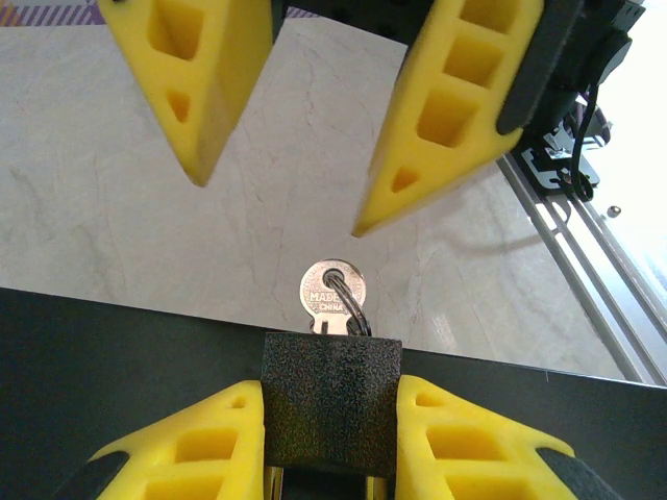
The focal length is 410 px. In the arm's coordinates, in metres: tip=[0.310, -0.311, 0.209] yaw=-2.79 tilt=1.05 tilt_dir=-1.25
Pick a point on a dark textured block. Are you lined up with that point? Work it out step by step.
Dark textured block: at (329, 385)
Going straight down, the gripper lands at: (331, 406)
Gap right in the image ≈ -0.001 m
Gap up in the image ≈ 0.003 m
Image right, in the arm's axes = (cos(yaw), sin(yaw)) = (cos(-2.79), sin(-2.79)) = (-0.939, -0.344)
Image up, in the arm's axes = (-sin(yaw), cos(yaw)) = (0.344, -0.939)
Move = gap right × image right + gap up × image up = -0.001 × (-0.939, -0.344) + 0.003 × (0.344, -0.939) = (0.002, -0.002) m
New position = tip + move = (0.310, -0.311) + (0.002, -0.002) = (0.312, -0.313) m
Distance to move = √(0.002² + (-0.002)²) = 0.003 m
Lined up (within 0.02 m)? 0.003 < 0.02, so yes
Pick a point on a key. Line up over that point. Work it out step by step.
Key: at (320, 301)
Going straight down, the gripper lands at: (331, 406)
Gap right in the image ≈ -0.003 m
Gap up in the image ≈ 0.024 m
Image right, in the arm's axes = (cos(yaw), sin(yaw)) = (cos(-2.79), sin(-2.79)) = (-0.939, -0.344)
Image up, in the arm's axes = (-sin(yaw), cos(yaw)) = (0.344, -0.939)
Move = gap right × image right + gap up × image up = -0.003 × (-0.939, -0.344) + 0.024 × (0.344, -0.939) = (0.011, -0.022) m
New position = tip + move = (0.310, -0.311) + (0.011, -0.022) = (0.321, -0.333) m
Distance to move = √(0.011² + (-0.022)²) = 0.025 m
Lined up already (within 0.02 m)? 0.025 ≥ 0.02, so no
